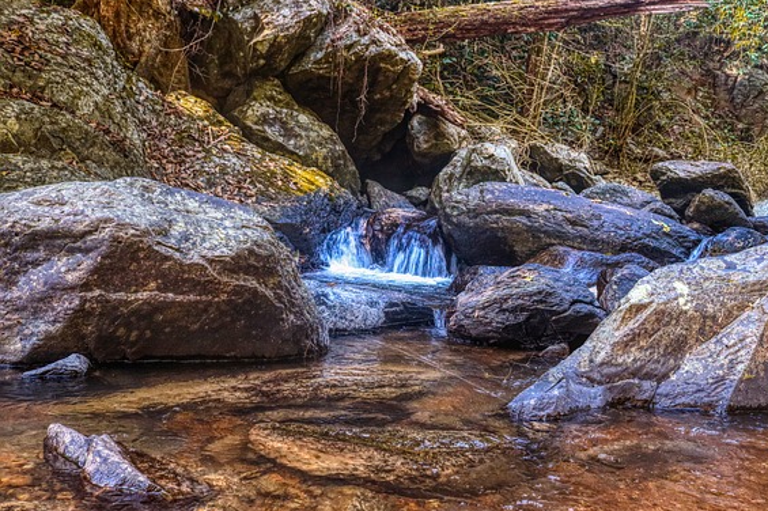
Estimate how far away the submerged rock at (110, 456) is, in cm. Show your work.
Endpoints: (44, 435), (164, 492)
Actual span ≈ 40.9 cm
Span in the image = √((164 − 44)² + (492 − 435)²) = 133 px
Focal length ≈ 610 px
Depth = focal length × actual span / span in the image = 610 × 40.9 / 133 = 187.6 cm
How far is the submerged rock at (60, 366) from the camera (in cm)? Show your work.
Endpoints: (23, 372), (91, 368)
Actual span ≈ 33.3 cm
Span in the image = √((91 − 23)² + (372 − 368)²) = 68 px
Depth = focal length × actual span / span in the image = 610 × 33.3 / 68 = 298.7 cm
